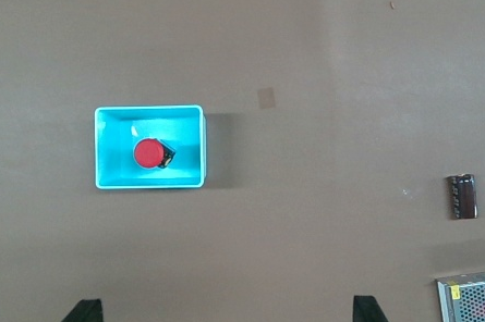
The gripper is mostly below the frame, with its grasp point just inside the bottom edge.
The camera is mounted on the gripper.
**Question:** From the jaws, how far left or right is the red cap in m?
**Answer:** About 0.131 metres left.

**Question:** Compute the distance along the gripper's forward axis from the finger tips to the red cap. Use m.
**Answer:** Something like 0.385 metres.

